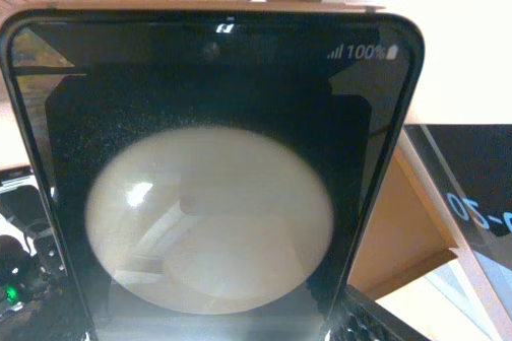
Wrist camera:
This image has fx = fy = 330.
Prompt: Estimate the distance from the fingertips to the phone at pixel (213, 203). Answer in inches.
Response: 1.5 inches

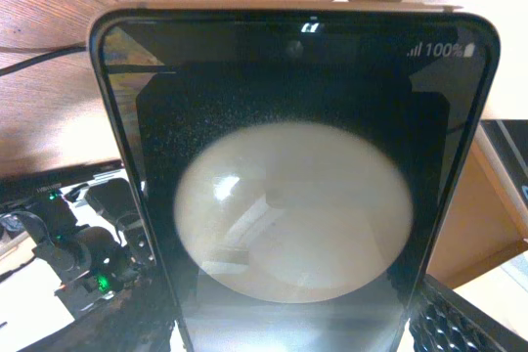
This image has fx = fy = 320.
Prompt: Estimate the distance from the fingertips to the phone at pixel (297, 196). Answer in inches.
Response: 1.5 inches

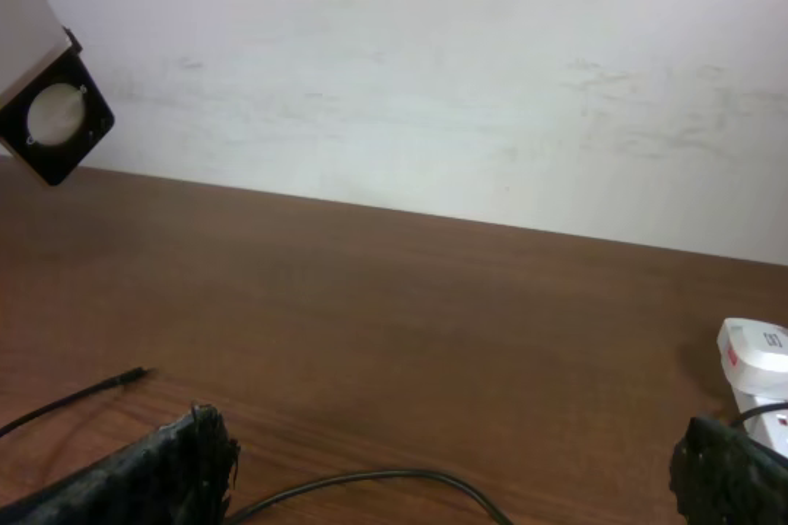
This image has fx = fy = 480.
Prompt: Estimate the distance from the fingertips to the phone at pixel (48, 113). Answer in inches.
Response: 14.2 inches

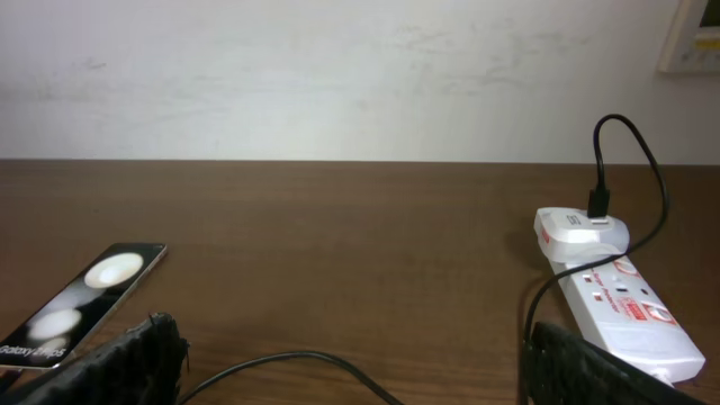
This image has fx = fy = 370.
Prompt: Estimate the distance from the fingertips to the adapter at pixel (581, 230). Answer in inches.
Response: 12.2 inches

